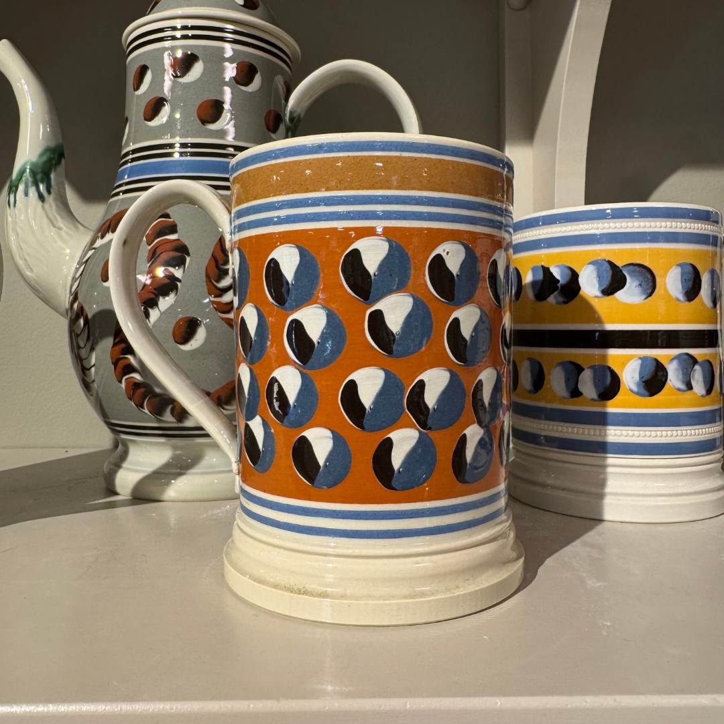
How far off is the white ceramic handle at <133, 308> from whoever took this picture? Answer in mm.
Approx. 368 mm
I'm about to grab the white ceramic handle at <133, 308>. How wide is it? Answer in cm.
Approx. 4.6 cm
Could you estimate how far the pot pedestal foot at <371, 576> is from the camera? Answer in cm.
Approx. 32.8 cm
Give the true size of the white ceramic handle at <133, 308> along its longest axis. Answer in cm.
Approx. 9.7 cm
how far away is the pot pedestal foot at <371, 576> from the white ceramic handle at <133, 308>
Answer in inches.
Approx. 4.9 in
